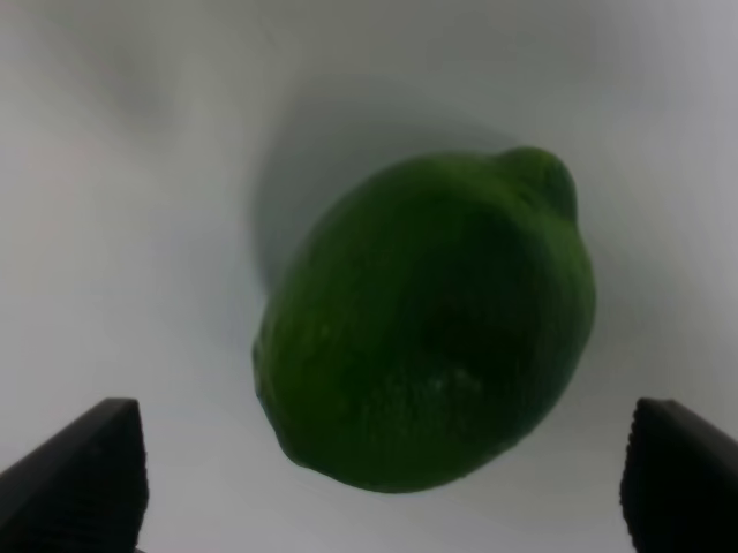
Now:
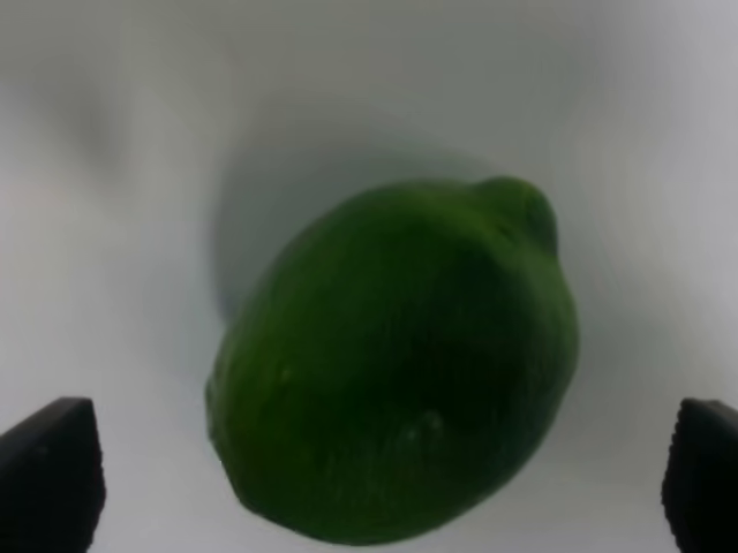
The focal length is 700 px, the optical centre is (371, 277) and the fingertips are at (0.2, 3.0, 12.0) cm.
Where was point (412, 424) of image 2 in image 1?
[439, 375]
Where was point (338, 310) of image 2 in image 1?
[369, 270]
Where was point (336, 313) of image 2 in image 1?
[367, 273]
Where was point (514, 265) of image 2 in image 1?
[534, 228]
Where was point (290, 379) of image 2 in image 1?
[328, 336]
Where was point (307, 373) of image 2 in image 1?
[344, 330]
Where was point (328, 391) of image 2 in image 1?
[361, 344]
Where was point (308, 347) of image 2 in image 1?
[343, 303]
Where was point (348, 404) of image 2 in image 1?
[380, 357]
